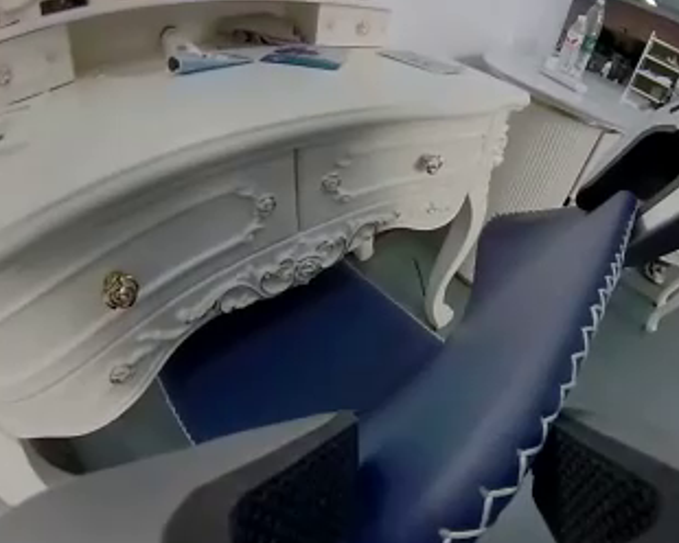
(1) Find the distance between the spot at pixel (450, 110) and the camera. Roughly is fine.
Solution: Somewhere near 40 cm.
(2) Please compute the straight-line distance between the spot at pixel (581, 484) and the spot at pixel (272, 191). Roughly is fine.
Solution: My estimate is 35 cm.
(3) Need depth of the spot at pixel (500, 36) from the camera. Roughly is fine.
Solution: 98 cm, roughly.
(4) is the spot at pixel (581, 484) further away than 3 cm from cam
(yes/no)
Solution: yes
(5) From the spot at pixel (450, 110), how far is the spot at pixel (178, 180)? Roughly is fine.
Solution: About 34 cm, straight-line.
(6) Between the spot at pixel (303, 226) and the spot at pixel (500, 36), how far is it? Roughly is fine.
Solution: Close to 118 cm.
